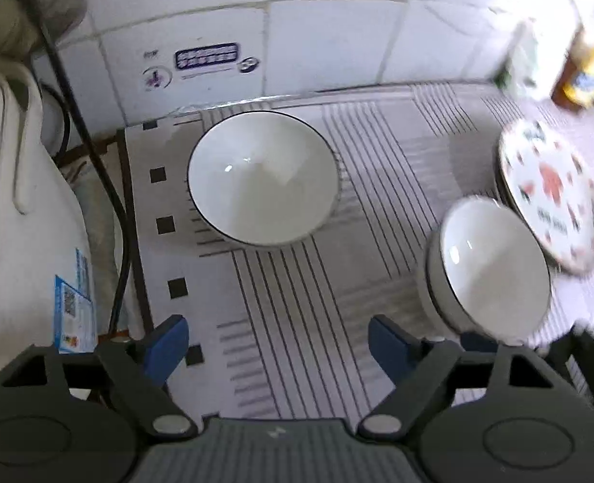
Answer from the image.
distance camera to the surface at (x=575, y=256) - 320 millimeters.
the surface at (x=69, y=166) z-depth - 310 millimeters.
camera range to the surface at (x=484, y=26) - 353 millimeters.
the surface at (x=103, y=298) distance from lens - 264 millimeters.
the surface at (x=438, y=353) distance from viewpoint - 86 millimeters.
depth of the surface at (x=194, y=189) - 255 millimeters.
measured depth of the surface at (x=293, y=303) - 290 millimeters.
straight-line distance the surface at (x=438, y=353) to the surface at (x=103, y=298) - 266 millimeters.
